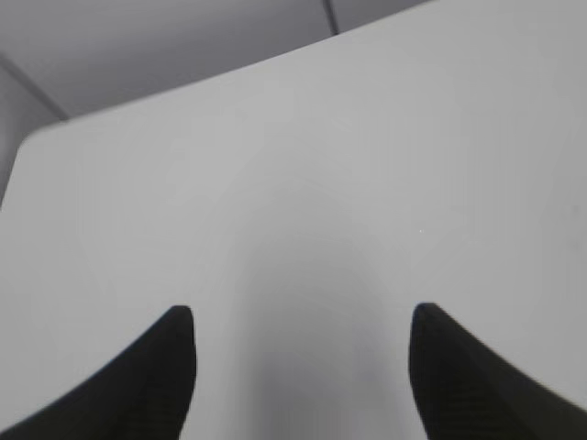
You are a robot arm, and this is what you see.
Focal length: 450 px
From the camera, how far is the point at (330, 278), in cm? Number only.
32.1
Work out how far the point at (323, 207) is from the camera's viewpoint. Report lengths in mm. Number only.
355
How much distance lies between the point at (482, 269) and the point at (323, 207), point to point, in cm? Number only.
12.2
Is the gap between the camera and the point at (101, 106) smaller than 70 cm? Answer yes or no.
Yes.
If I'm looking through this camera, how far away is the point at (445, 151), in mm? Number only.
360
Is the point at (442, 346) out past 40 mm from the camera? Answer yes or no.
Yes.
